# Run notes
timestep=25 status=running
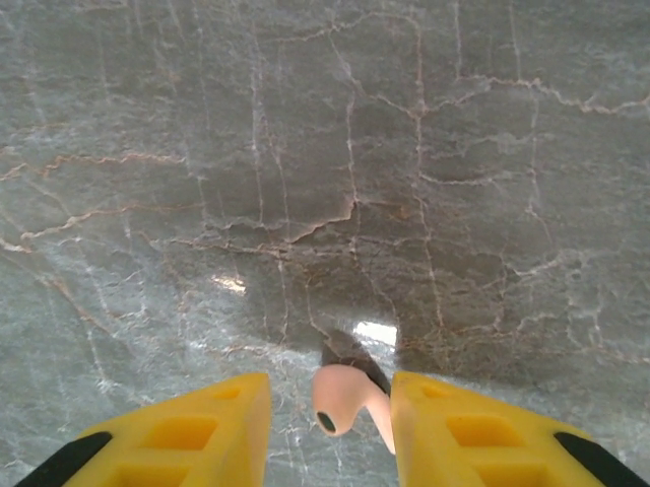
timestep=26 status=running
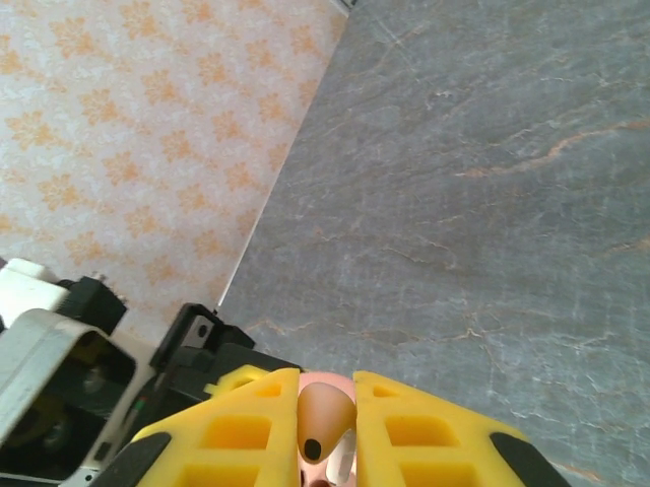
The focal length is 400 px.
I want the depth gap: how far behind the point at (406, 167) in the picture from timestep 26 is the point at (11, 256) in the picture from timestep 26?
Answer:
95 mm
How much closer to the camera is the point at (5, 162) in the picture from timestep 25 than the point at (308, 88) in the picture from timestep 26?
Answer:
676 mm
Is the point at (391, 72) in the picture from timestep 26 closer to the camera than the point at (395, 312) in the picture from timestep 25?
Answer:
no
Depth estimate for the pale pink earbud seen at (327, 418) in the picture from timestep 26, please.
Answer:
80 mm
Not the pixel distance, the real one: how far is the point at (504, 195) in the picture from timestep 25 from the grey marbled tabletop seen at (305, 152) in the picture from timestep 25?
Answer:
43 mm
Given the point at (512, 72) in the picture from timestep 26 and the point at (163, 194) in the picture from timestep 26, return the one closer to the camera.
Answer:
the point at (512, 72) in the picture from timestep 26
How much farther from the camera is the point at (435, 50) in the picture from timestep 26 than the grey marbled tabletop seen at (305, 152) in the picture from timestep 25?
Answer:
427 mm
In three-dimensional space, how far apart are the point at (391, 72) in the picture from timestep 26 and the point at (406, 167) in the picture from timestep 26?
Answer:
174 mm
